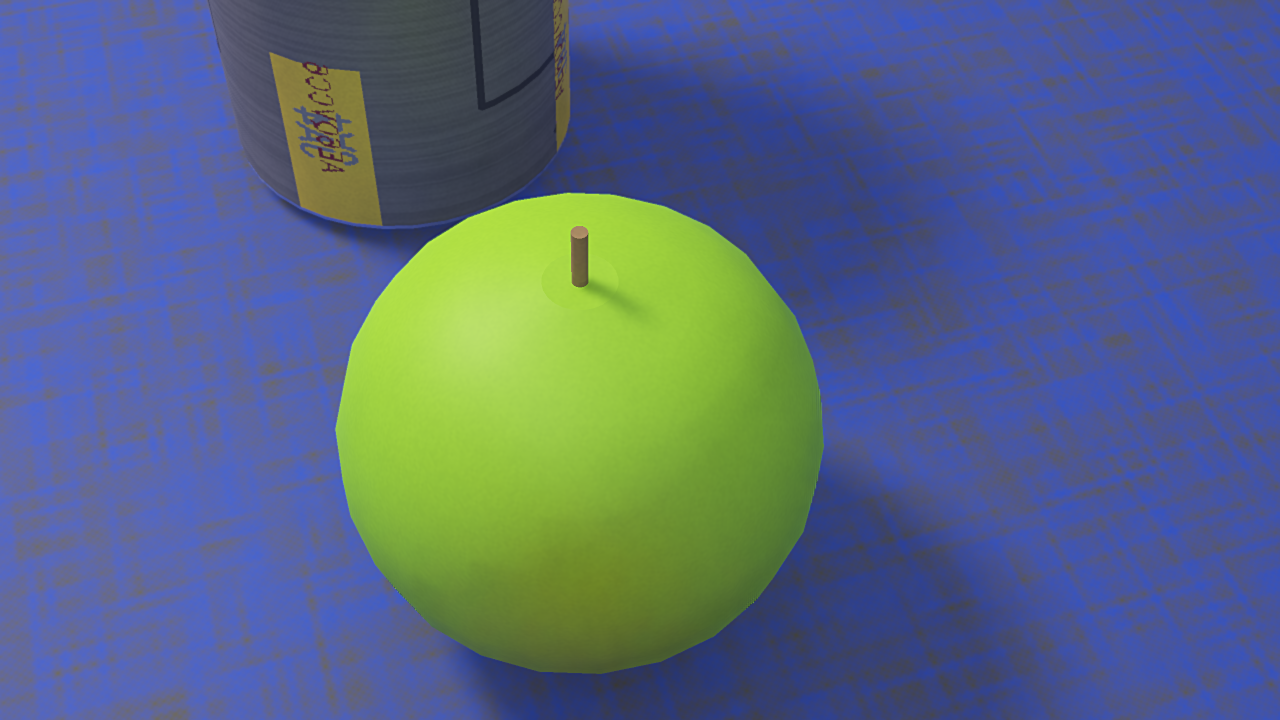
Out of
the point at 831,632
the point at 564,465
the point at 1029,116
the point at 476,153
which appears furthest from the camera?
the point at 1029,116

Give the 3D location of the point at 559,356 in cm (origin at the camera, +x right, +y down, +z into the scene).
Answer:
(-1.1, 0.0, 21.9)

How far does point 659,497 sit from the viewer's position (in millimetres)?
218

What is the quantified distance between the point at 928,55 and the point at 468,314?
0.19 meters

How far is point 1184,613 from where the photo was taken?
277mm

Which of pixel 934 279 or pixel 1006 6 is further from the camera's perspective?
pixel 1006 6

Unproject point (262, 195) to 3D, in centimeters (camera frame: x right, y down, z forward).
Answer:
(-8.2, -3.6, 33.8)

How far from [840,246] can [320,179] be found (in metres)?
0.11

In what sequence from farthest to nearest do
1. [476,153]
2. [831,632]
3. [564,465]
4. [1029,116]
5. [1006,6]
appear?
1. [1006,6]
2. [1029,116]
3. [476,153]
4. [831,632]
5. [564,465]

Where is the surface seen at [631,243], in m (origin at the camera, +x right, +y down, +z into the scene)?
(-0.001, -0.017, 0.233)

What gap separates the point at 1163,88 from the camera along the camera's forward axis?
14.48 inches

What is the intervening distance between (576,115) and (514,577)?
161 millimetres

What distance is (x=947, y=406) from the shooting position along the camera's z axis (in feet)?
1.00

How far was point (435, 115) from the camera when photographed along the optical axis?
1.001 ft

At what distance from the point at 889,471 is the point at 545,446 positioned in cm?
10.0

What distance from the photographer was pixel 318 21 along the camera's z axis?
0.29m

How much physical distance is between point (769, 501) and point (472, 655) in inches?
2.71

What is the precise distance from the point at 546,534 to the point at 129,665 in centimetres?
9.2

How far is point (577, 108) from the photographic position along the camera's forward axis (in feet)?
1.18

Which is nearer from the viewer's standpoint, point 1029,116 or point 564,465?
point 564,465

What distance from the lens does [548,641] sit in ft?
0.75

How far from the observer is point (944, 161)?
35.0 cm

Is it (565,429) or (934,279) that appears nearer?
(565,429)
